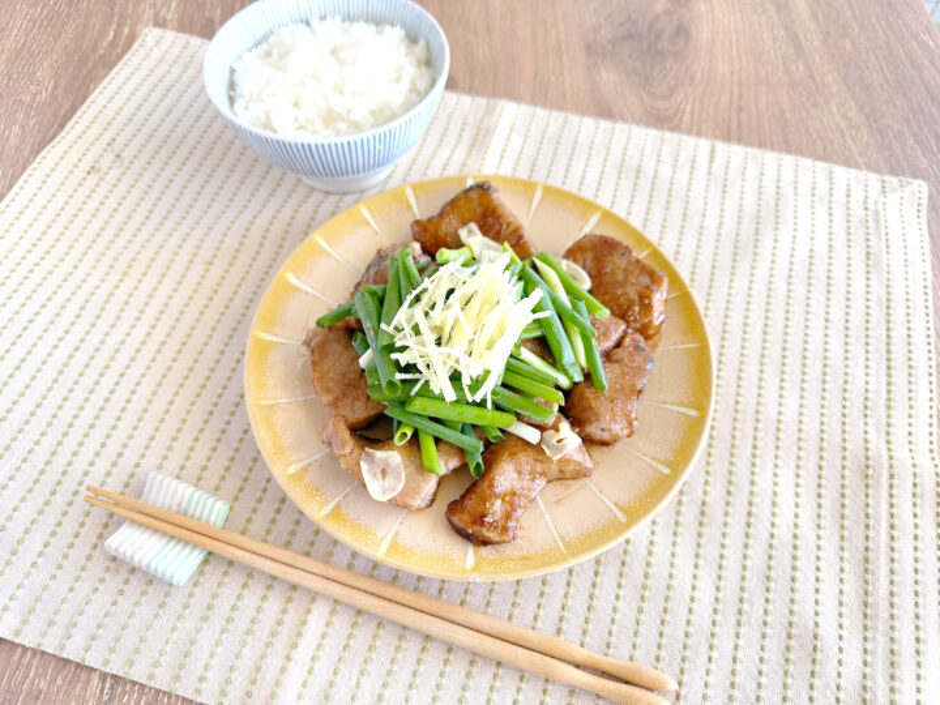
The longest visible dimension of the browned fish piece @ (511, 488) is 6.0cm.
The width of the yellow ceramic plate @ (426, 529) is 19.0cm.
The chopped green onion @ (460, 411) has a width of 0.7cm.
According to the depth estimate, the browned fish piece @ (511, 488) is 34.7cm from the camera.
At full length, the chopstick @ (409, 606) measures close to 23.6cm.
